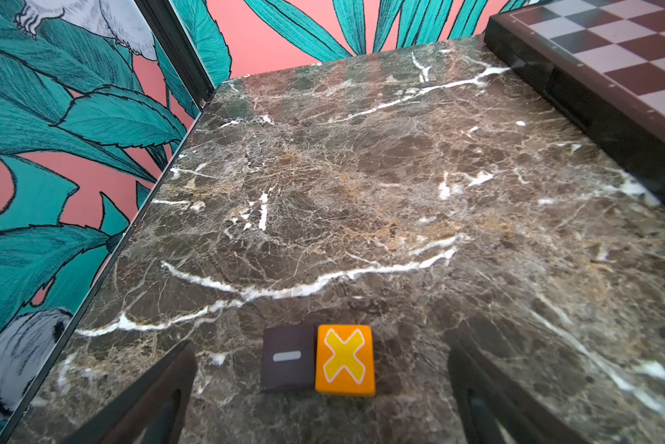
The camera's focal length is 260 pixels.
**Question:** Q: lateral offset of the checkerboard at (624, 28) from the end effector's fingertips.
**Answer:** From here, 25.8 cm to the right.

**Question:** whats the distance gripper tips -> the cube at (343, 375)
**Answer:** The gap is 4.1 cm.

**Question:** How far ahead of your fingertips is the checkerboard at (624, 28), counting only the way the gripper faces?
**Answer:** About 19.6 cm, forward only.

